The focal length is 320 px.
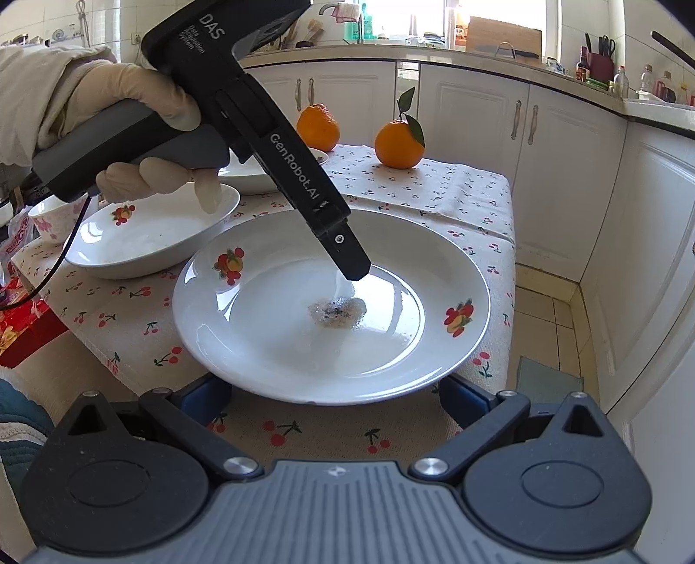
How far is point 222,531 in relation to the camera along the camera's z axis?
0.038 metres

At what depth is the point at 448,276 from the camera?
201mm

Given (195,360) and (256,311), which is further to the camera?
(256,311)

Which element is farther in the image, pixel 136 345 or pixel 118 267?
pixel 118 267

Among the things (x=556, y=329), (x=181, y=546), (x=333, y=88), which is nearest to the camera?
(x=181, y=546)

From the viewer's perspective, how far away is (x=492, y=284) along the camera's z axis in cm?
22.9

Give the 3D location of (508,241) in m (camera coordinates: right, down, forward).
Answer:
(0.180, -0.060, 0.301)

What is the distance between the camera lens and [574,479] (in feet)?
0.139

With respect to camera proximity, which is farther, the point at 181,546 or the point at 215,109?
the point at 215,109

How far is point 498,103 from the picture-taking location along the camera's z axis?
2.714 feet

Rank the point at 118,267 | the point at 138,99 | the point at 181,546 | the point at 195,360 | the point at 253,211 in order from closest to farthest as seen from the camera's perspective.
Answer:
the point at 181,546 → the point at 138,99 → the point at 195,360 → the point at 118,267 → the point at 253,211

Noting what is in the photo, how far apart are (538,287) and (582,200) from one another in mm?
400

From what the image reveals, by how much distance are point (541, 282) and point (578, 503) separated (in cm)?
130.7

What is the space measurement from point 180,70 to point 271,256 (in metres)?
0.144

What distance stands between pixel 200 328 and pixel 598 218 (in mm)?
1253

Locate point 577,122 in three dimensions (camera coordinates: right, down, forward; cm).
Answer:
(78.0, -57.1, 71.3)

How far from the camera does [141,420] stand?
76 mm

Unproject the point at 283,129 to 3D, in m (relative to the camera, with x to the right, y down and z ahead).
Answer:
(-0.023, -0.074, 0.126)

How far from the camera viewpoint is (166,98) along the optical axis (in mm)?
119

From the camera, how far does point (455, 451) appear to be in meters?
0.061

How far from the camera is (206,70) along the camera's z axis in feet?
0.376

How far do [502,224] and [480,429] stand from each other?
1.086 ft

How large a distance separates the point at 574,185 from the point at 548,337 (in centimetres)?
53.5
